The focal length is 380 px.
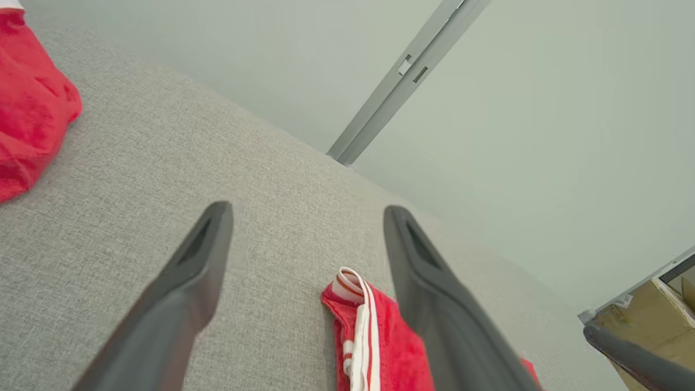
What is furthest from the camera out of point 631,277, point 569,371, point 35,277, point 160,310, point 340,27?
point 631,277

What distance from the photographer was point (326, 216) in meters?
0.35

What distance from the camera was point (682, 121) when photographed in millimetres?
856

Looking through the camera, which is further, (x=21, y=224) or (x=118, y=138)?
(x=118, y=138)

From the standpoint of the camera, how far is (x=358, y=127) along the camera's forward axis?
2.573ft

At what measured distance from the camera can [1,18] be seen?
0.21m

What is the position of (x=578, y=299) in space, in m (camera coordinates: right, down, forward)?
(0.652, 0.296, 1.162)

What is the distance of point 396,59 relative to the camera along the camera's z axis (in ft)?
2.32

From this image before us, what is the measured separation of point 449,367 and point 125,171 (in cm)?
23.7

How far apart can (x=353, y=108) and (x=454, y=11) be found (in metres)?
0.24

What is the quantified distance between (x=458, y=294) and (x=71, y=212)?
0.21m

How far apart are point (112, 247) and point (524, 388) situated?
8.02 inches

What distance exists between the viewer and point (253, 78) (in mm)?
674

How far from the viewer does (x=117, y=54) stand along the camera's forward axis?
0.34 m

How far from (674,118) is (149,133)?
100.6 cm

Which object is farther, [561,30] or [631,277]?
[631,277]

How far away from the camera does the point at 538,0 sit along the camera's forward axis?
2.270 ft

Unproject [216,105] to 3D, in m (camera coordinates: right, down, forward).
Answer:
(-0.136, -0.095, 0.385)

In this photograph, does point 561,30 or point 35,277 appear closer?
point 35,277

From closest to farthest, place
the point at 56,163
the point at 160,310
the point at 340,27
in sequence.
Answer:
the point at 160,310, the point at 56,163, the point at 340,27

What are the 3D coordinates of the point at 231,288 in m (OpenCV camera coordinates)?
(-0.071, 0.057, 0.228)

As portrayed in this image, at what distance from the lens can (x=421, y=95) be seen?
2.523ft

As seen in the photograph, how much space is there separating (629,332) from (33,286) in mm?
1407
